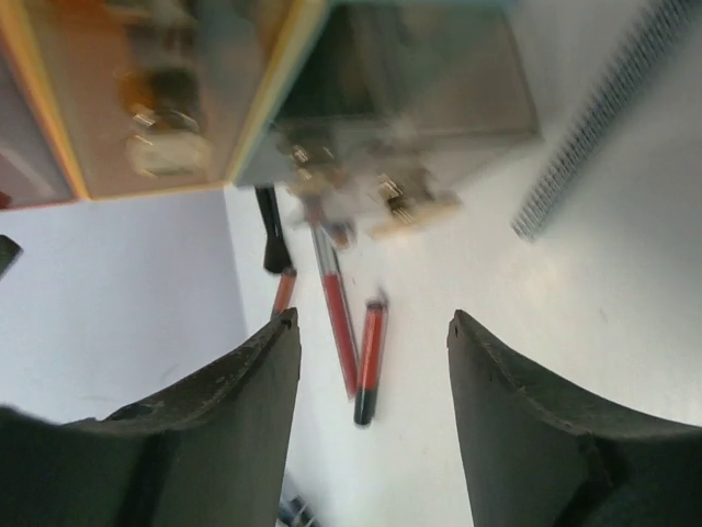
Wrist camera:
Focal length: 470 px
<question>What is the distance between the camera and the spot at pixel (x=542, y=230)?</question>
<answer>Approximately 0.167m</answer>
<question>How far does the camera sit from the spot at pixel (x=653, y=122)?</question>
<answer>Approximately 0.124m</answer>
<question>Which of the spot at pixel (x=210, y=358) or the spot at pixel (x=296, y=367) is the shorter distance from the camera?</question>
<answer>The spot at pixel (x=296, y=367)</answer>
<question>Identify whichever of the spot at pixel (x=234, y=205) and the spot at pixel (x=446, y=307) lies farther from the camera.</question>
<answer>The spot at pixel (x=234, y=205)</answer>
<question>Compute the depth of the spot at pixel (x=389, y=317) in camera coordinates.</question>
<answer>Approximately 0.288m</answer>
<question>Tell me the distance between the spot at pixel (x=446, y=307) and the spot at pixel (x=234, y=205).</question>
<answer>Approximately 0.455m</answer>
